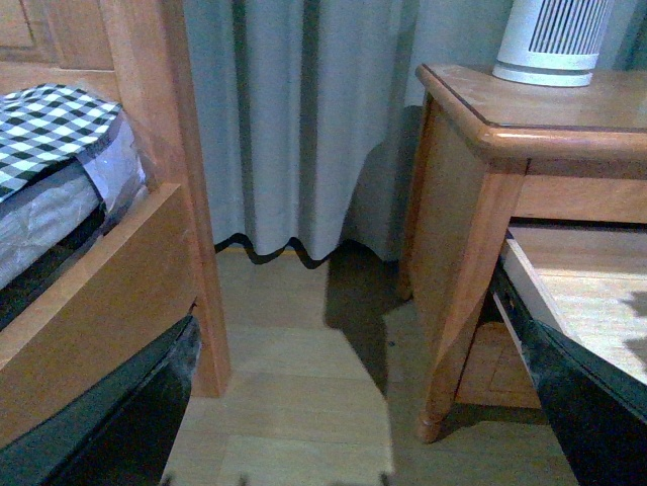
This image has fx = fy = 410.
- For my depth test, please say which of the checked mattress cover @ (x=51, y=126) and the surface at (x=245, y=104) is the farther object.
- The surface at (x=245, y=104) is the farther one.
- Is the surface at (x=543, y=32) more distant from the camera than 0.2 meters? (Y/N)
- Y
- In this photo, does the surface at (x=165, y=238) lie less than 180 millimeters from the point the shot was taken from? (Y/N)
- N
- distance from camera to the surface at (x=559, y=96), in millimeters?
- The depth is 480 millimeters.
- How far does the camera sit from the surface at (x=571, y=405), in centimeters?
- I'd estimate 8.3 centimeters.
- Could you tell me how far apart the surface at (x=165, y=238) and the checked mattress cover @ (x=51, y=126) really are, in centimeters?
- That's roughly 14.7 centimeters.
